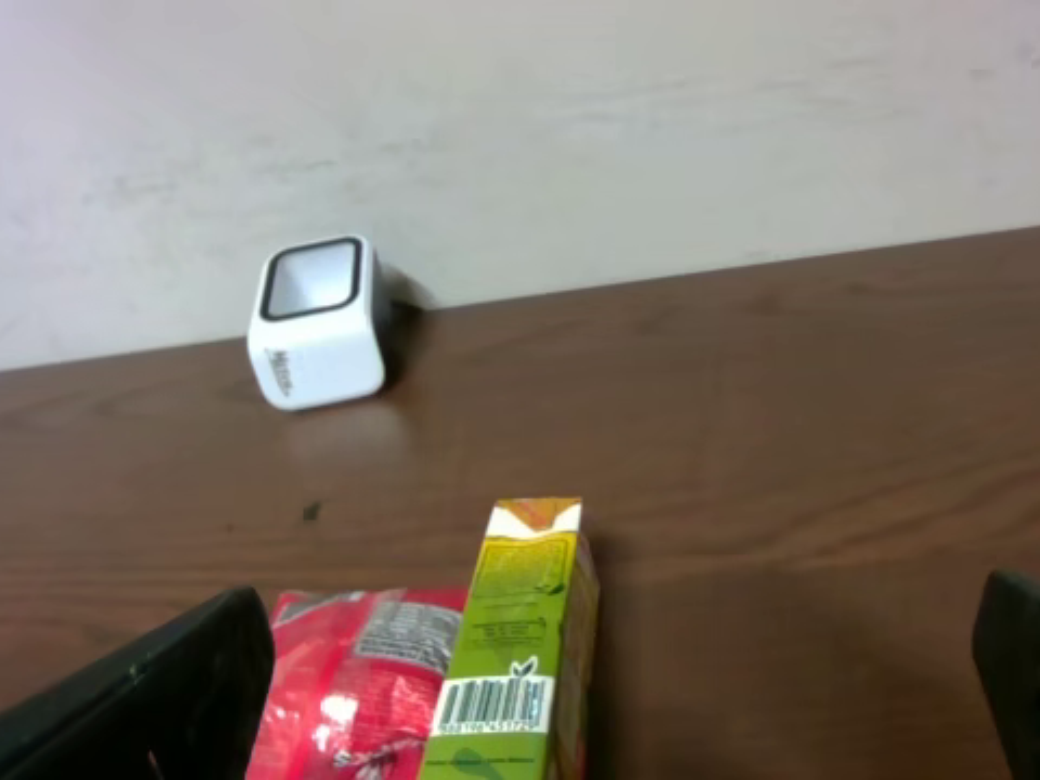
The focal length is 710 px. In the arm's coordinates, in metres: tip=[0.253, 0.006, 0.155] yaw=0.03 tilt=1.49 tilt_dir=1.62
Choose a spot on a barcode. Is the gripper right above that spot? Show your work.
Barcode: at (492, 705)
Where the gripper would land: below the image
Gap right in the image ≈ -0.055 m
Gap up in the image ≈ 0.073 m
Image right, in the arm's axes = (cos(yaw), sin(yaw)) = (cos(0.03), sin(0.03)) = (1.000, 0.030)
Image up, in the arm's axes = (-sin(yaw), cos(yaw)) = (-0.030, 1.000)
Move = gap right · image right + gap up · image up = -0.055 · (1.000, 0.030) + 0.073 · (-0.030, 1.000) = (-0.057, 0.071) m
New position = tip + move = (0.253, 0.006) + (-0.057, 0.071) = (0.196, 0.077) m
Length of the move = √((-0.057)² + 0.071²) = 0.091 m
Lined up (within 0.02 m)? 0.091 ≥ 0.02, so no
